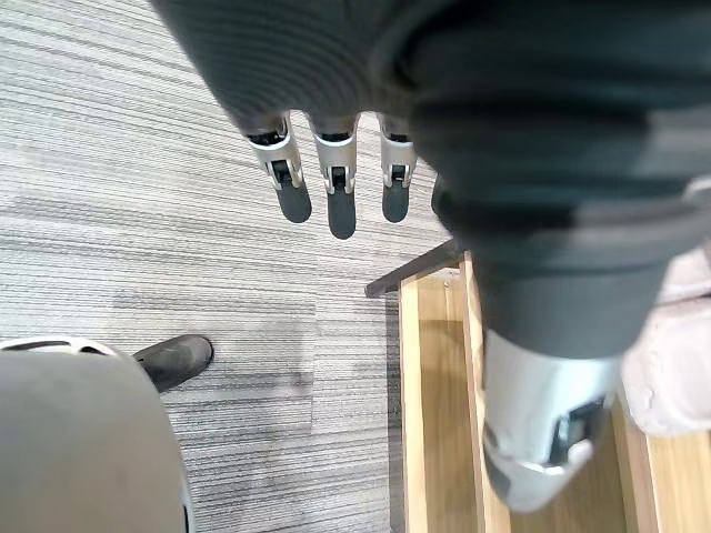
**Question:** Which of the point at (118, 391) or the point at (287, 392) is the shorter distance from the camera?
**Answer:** The point at (118, 391)

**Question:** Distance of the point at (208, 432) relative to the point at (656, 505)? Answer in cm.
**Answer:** 47.9cm

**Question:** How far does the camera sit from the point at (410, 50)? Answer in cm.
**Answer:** 5.1cm

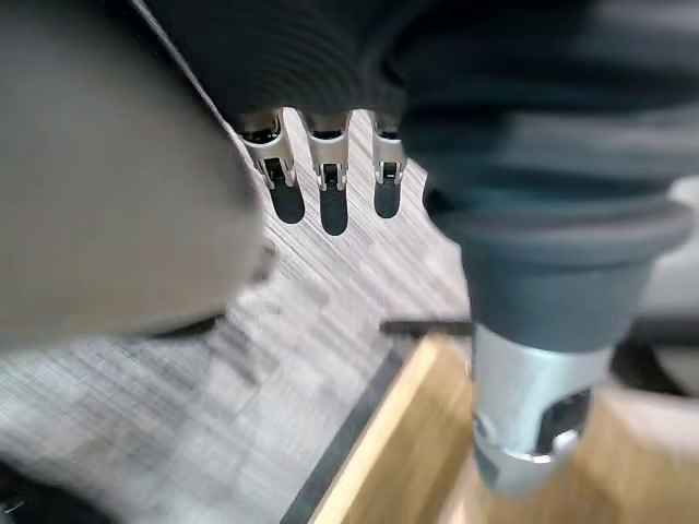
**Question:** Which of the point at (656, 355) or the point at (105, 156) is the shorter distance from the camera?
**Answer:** The point at (105, 156)

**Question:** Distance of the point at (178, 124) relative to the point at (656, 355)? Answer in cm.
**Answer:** 29.1cm

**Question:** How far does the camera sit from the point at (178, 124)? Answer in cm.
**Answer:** 8.2cm

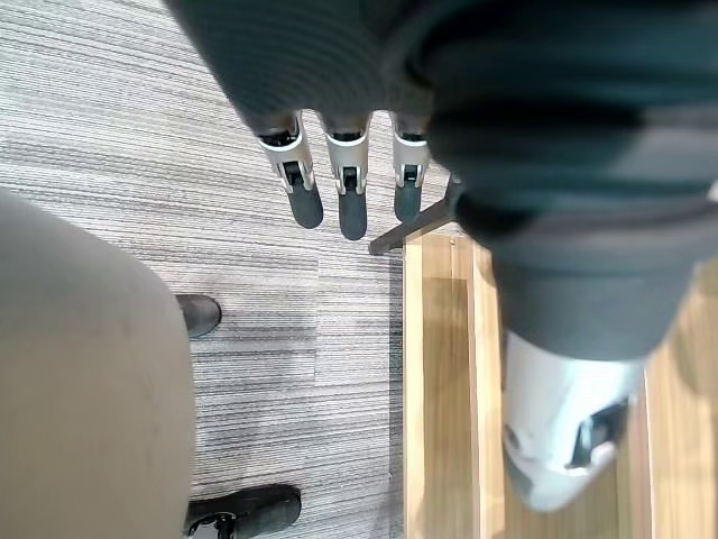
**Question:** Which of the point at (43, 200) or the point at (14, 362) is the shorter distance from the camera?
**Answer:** The point at (14, 362)

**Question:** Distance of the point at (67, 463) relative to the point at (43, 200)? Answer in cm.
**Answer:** 46.9cm

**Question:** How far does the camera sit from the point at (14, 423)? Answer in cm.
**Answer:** 10.3cm

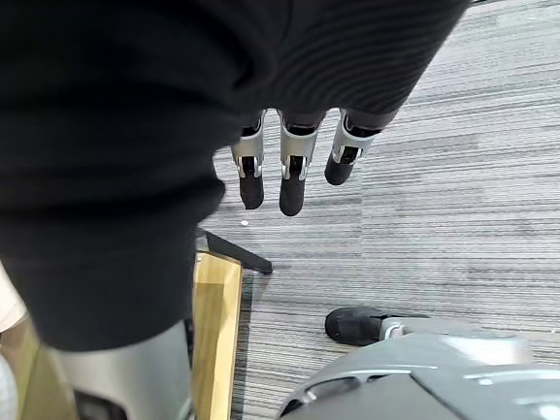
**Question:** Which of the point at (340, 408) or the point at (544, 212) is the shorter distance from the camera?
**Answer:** The point at (340, 408)

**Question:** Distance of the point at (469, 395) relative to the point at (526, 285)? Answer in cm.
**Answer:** 46.0cm

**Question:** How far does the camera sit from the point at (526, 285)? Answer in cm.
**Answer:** 43.9cm

